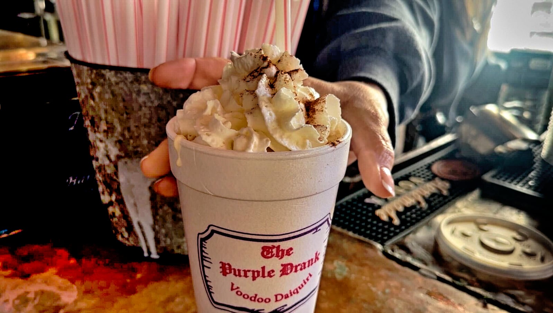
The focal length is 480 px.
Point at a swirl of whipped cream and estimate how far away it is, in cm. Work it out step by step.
Location: (261, 107)
Edges: (177, 112), (339, 105)
Size in pixels = √((339 − 177)² + (112 − 105)²) = 162 px
Actual size ≈ 8.0 cm
Distance from the camera = focal length × actual size ÷ size in pixels = 480 × 8.0 ÷ 162 = 23.7 cm
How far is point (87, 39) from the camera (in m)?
0.26
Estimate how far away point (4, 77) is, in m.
0.28
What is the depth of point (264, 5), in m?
0.28
